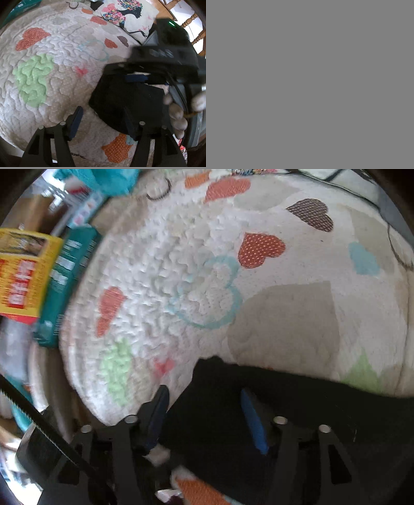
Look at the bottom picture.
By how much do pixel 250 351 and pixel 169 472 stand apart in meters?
0.135

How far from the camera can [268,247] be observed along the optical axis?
0.151 m

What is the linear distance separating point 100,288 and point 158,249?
0.464 feet

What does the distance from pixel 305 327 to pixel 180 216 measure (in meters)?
0.266

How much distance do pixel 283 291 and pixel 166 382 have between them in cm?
15.9

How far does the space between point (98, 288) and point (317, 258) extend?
0.362m

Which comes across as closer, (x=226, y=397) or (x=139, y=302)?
(x=226, y=397)

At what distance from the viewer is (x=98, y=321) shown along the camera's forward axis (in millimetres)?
243

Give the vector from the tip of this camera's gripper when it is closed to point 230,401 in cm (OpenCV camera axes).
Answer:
(2.3, 1.2, 0.9)

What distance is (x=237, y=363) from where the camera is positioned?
0.492 feet

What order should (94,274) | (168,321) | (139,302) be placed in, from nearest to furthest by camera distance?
(168,321) < (139,302) < (94,274)

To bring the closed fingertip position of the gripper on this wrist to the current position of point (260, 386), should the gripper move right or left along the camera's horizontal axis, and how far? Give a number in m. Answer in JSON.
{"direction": "right", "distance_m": 0.048}

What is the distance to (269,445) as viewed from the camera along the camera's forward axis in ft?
0.199

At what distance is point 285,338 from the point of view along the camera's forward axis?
0.444 feet

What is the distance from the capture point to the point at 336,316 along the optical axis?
0.115 meters

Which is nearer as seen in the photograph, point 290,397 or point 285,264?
point 290,397

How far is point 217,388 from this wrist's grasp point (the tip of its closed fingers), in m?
0.018

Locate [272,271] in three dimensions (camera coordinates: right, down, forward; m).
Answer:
(0.074, -0.083, 0.147)

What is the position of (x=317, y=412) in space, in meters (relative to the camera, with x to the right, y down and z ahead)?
(0.100, 0.058, 0.106)

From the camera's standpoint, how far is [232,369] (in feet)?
0.464

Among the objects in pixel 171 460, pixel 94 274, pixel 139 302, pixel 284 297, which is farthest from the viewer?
pixel 94 274

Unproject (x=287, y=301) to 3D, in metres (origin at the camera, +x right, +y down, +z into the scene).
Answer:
(0.082, -0.046, 0.139)

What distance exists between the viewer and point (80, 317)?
9.72 inches

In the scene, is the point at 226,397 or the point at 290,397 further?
the point at 226,397

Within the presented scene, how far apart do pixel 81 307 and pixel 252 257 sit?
31.6 centimetres

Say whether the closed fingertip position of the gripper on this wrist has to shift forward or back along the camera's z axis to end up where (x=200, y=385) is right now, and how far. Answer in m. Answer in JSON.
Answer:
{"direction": "forward", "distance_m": 0.022}

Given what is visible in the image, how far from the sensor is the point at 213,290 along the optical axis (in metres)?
0.171
